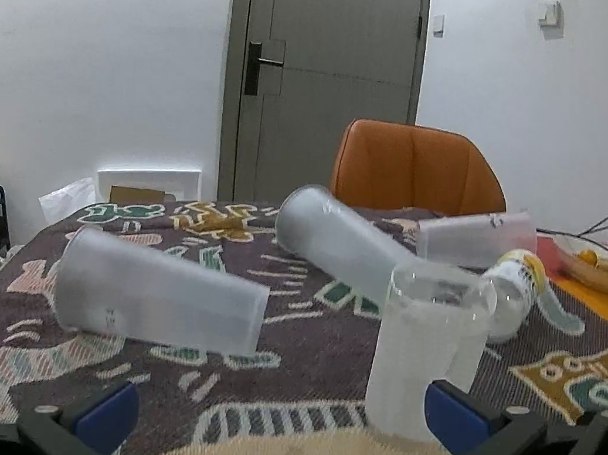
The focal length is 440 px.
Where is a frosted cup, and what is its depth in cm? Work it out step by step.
Pixel: (114, 286)
Edge pixels: (152, 341), (167, 254)
Size in the image = sqrt((167 - 152)**2 + (341 - 254)**2) = 88 px
Physical size ~ 6.3 cm
Depth = focal length * physical size / size in the image = 440 * 6.3 / 88 = 31.5 cm
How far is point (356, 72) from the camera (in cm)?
172.3
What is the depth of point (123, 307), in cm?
29.3
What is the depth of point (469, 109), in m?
1.444
